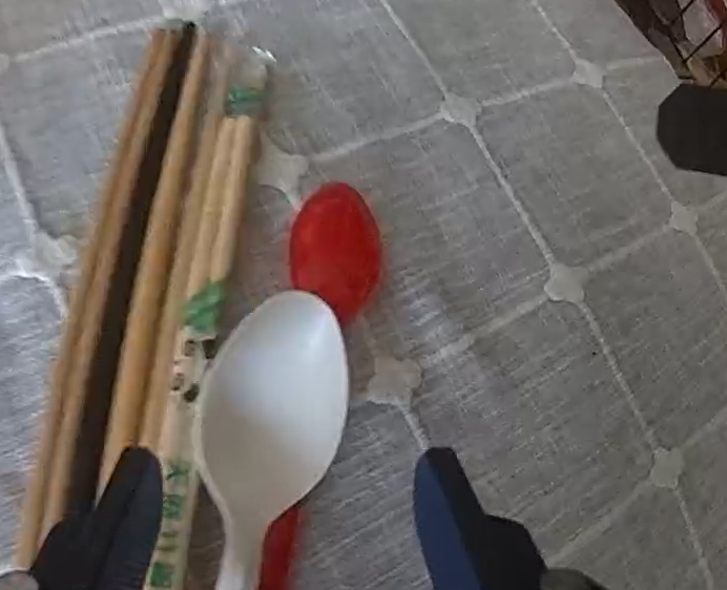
So which is further, the point at column 355, row 146 or the glossy white plastic spoon at column 273, row 400?
the point at column 355, row 146
Tell me the distance from the camera to the red spoon at column 336, row 248.
17.6cm
Could you tell me how far apart the red spoon at column 336, row 248 and the glossy white plastic spoon at column 273, row 400 really are?
4.6cm
The point at column 179, row 379 — depth?
14.9cm
